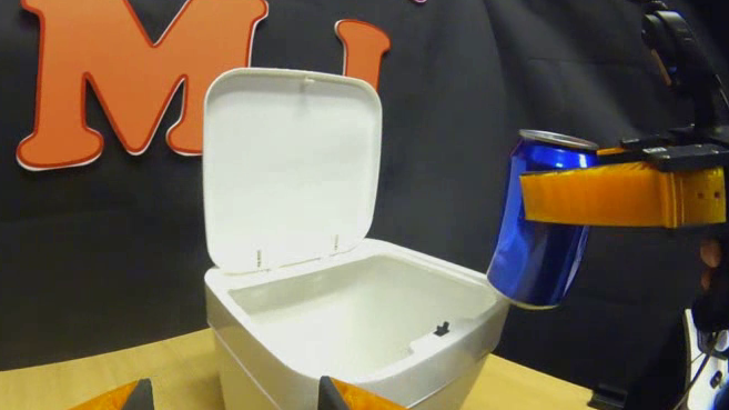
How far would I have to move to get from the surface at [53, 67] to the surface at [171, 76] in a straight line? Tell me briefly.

Best guess: 6.6 inches.

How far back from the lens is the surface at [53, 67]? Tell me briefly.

About 11.2 inches from the camera.

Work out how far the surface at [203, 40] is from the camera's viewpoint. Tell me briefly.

Its depth is about 17.0 inches.

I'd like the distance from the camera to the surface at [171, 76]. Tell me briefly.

Roughly 16.3 inches.

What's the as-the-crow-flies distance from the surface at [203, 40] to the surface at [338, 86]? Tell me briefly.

That's roughly 10.1 inches.

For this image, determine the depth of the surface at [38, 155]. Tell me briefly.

Close to 11.8 inches.

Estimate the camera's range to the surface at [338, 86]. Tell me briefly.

Approximately 13.6 inches.

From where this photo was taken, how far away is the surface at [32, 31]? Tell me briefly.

9.8 inches, roughly.

